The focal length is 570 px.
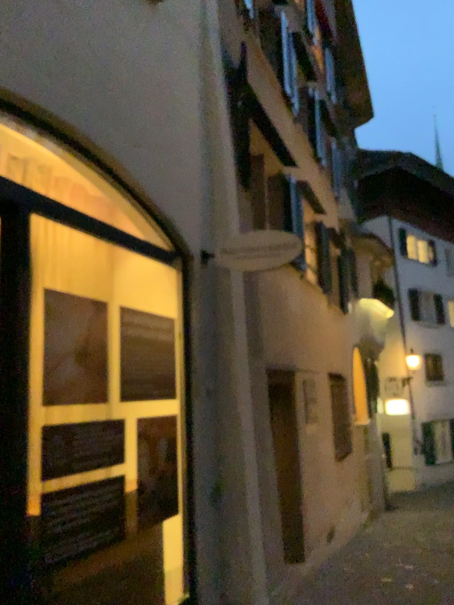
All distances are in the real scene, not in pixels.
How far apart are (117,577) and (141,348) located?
47.1 inches

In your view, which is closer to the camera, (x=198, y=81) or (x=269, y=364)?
(x=198, y=81)

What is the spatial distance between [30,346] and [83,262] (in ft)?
4.91

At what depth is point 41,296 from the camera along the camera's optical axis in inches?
97.3

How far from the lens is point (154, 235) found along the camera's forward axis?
11.3 ft

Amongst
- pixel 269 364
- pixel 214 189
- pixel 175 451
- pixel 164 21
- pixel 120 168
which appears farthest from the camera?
pixel 269 364

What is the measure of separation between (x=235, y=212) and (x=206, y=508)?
2159 millimetres

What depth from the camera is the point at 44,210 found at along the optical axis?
253 centimetres

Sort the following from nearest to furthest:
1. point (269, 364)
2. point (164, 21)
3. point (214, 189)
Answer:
point (164, 21), point (214, 189), point (269, 364)

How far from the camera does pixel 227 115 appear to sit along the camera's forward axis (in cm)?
462

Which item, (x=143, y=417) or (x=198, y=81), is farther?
(x=198, y=81)

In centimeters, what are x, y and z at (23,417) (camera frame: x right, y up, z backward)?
(-82, -46, -228)

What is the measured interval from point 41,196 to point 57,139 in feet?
1.05

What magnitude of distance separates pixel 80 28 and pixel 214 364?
221 cm

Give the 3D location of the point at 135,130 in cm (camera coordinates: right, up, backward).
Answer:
(-53, 100, -328)

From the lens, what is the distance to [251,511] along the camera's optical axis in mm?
3978

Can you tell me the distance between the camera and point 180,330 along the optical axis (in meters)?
3.69

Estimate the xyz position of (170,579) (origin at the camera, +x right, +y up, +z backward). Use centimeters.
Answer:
(-34, -165, -336)

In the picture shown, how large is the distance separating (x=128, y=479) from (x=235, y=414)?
1.27 meters

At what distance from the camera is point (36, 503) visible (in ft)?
7.48

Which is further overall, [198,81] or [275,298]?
[275,298]

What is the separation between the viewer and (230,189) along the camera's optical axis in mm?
4336

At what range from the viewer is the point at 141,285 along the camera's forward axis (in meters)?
3.94
